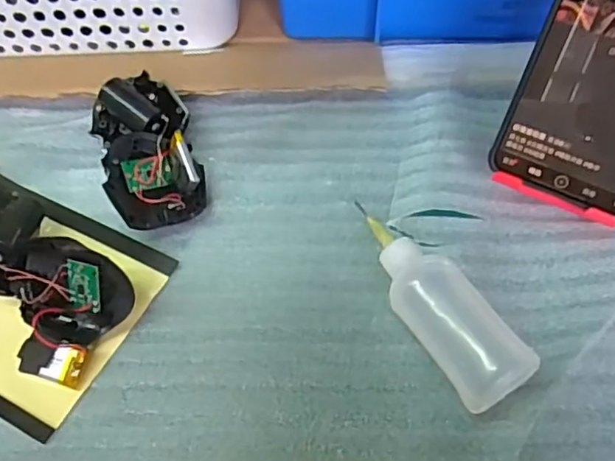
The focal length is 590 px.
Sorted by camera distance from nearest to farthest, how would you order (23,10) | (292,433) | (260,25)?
(292,433)
(23,10)
(260,25)

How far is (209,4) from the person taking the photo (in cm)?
39.1

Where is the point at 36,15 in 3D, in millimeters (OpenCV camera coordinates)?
(-180, -143, 392)

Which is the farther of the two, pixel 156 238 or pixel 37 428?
pixel 156 238

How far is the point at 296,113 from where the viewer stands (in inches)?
14.88

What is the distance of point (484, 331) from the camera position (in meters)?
0.26

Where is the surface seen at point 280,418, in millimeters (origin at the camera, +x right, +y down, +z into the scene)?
(-12, 86, 270)

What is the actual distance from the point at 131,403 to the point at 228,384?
4.6cm

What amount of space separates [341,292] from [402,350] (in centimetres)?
4.3

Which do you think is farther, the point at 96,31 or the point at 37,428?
the point at 96,31

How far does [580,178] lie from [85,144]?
11.32 inches

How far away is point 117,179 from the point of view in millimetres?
326

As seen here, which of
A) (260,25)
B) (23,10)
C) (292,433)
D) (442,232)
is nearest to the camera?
(292,433)

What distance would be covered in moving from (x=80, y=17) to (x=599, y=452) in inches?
15.47

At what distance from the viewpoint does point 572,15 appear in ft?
0.91

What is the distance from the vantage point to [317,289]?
1.007 ft

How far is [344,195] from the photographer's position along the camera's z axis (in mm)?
342

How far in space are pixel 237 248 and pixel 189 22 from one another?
0.17m

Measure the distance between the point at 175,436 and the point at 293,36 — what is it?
0.29 meters

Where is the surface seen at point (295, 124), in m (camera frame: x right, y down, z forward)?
(-0.008, -0.067, 0.374)

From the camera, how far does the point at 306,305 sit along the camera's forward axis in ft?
0.99

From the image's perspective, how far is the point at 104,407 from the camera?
10.90 inches

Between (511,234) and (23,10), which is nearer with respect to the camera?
(511,234)
